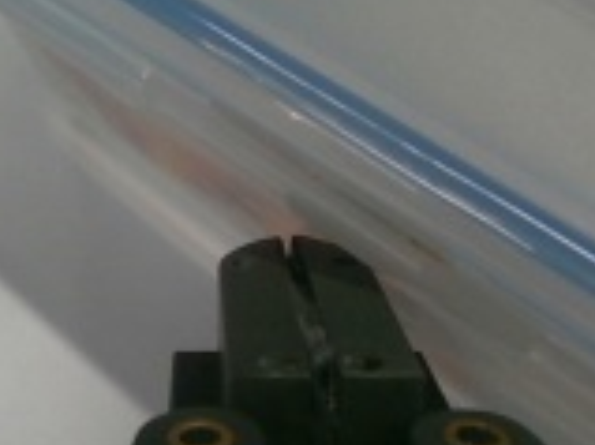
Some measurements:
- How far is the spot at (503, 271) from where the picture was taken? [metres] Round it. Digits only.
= 0.09
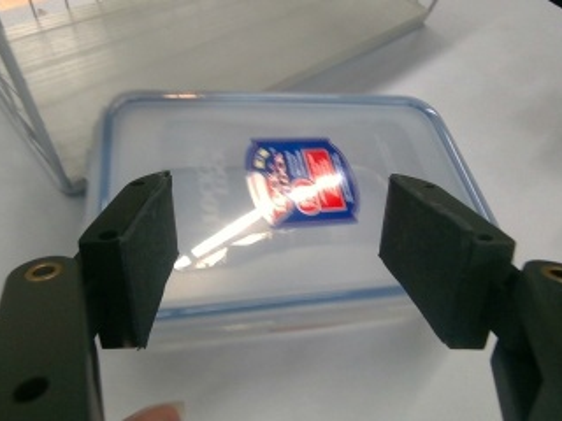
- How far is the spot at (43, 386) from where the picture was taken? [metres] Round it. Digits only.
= 0.05
